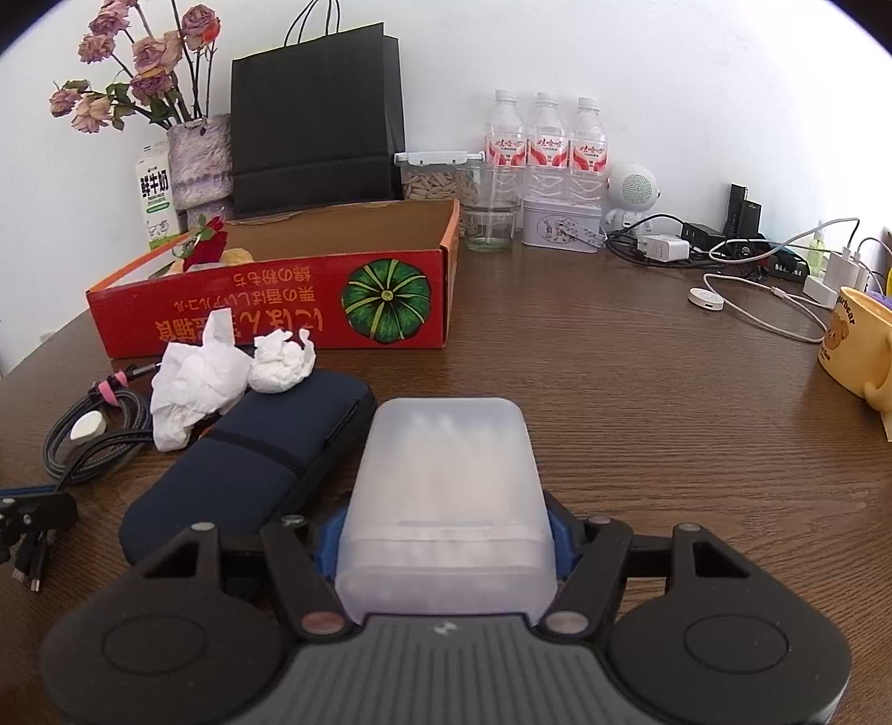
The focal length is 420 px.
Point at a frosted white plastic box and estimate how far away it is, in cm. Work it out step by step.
Location: (446, 502)
Endpoints: (348, 510), (546, 510)
Size in the image = 546 − 348 = 198 px
Real size ≈ 5.4 cm
Distance from the camera = focal length × real size ÷ size in the image = 420 × 5.4 ÷ 198 = 11.5 cm
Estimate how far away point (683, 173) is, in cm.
53.5
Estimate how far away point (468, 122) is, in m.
0.538
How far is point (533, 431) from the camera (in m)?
0.214
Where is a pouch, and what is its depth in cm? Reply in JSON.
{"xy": [251, 463], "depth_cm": 15.4}
